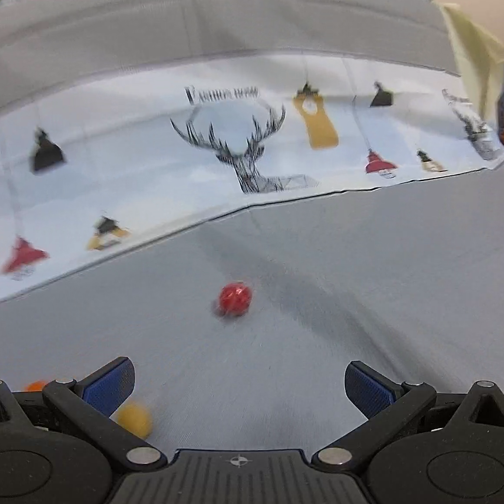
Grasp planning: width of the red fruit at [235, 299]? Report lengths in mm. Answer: roughly 30 millimetres
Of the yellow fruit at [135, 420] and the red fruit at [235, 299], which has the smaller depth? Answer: the yellow fruit
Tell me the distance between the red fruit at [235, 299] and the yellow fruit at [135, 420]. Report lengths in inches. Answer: roughly 5 inches
